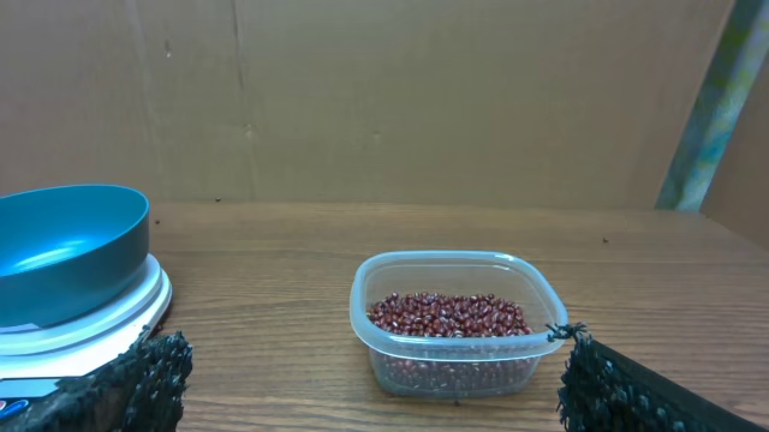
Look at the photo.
Looking down the gripper's axis, the fingertips are behind the blue bowl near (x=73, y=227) by 28.0 centimeters.
To bring the tool in line with the blue bowl, nudge it left.
Centering the tool tip on the white scale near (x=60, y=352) calls for a sideways translation of 24.9 centimeters left.
The forward distance from the fingertips along the tool axis to the white scale is 15.4 centimeters.
